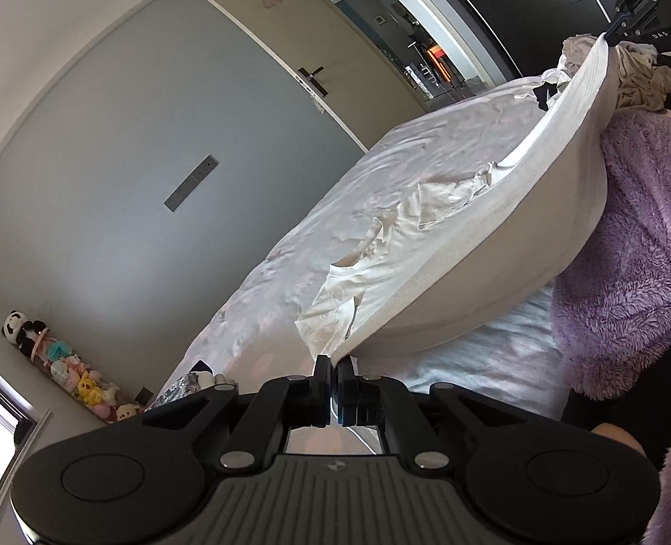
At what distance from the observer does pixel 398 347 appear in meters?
0.161

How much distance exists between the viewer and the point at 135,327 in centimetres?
185.9

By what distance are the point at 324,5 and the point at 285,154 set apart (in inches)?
52.94

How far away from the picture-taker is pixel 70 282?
1.631 meters

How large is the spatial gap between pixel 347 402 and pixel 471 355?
0.312 metres

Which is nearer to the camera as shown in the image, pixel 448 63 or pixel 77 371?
pixel 77 371

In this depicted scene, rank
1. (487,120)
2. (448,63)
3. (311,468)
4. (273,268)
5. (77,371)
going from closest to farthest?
(311,468), (487,120), (273,268), (77,371), (448,63)

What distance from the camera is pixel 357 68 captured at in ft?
6.885

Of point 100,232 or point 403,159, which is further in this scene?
point 100,232

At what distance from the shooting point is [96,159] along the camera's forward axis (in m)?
1.612

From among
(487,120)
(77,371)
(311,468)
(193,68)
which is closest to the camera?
(311,468)

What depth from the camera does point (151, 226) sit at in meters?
1.857

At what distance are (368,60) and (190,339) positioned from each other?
239.4 cm

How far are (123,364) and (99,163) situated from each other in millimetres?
1335

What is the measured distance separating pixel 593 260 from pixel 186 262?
2.108 metres

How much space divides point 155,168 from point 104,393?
1488 mm

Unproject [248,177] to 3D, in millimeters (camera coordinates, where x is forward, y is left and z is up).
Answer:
(2049, 569, 624)

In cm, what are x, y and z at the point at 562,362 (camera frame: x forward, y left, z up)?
(23.0, -19.8, -7.6)

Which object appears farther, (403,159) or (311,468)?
(403,159)

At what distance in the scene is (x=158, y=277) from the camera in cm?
190.1

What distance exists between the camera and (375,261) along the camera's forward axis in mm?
692

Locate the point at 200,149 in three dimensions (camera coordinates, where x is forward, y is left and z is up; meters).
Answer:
(1.912, 0.869, 0.802)

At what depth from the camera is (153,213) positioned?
72.80 inches
